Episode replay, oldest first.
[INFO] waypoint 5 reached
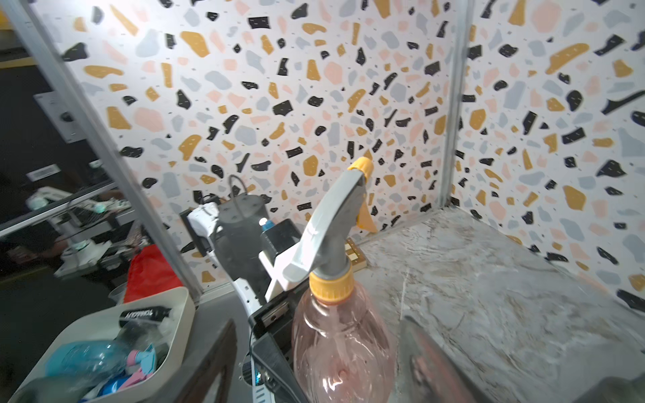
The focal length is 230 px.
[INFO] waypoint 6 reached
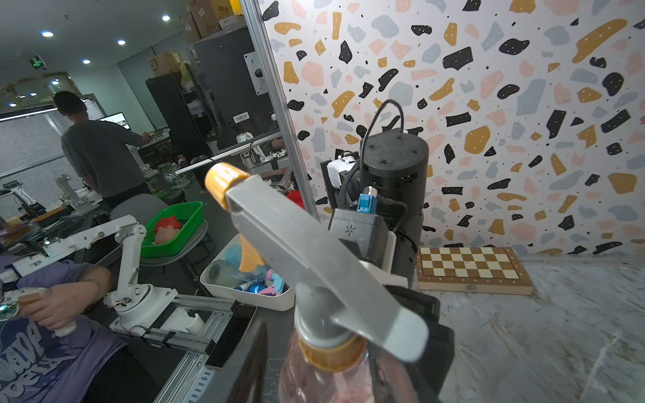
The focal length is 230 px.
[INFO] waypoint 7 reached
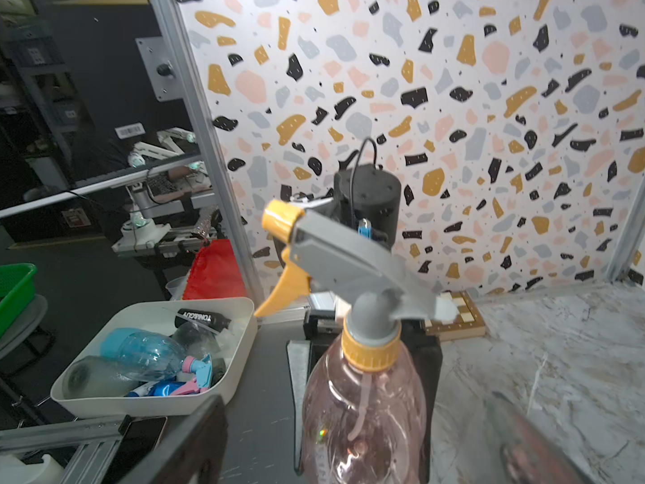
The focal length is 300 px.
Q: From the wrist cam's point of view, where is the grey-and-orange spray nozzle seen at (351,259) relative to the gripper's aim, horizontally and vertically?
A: Shift 0.3 cm to the left and 2.5 cm up.
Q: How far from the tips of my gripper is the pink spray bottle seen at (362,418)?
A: I'd put it at 6.8 cm.
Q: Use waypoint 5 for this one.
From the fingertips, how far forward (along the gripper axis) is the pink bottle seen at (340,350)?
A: About 2.9 cm, forward only.
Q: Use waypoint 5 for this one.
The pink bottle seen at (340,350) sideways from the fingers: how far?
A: Maybe 1.4 cm to the right.
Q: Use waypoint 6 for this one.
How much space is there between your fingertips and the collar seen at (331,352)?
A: Distance is 1.4 cm.
